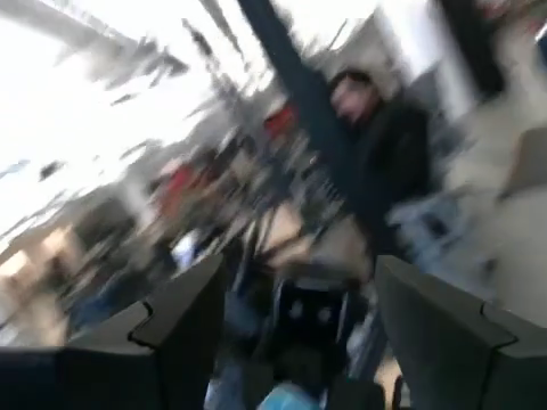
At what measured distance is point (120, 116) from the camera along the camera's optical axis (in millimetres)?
3795

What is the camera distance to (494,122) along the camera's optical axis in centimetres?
422.2

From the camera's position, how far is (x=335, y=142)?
14.76 inches

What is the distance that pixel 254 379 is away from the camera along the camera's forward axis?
20.0cm

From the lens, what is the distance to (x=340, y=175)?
0.383m

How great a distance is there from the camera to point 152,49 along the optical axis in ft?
12.097

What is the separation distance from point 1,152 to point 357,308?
4.445 m

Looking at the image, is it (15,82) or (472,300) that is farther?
(15,82)

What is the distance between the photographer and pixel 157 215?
153.65 inches

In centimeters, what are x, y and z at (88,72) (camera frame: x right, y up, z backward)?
(-185.4, 132.9, -369.3)

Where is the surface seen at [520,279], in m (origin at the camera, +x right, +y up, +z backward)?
(1.382, -0.418, -2.036)

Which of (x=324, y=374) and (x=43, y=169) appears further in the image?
(x=43, y=169)

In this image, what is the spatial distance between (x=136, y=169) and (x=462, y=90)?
11.785ft

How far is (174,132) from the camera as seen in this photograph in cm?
382.6

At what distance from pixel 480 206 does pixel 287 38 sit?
10.102 ft

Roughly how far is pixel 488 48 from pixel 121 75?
12.489 ft

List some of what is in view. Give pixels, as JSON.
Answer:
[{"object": "person", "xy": [382, 136]}]
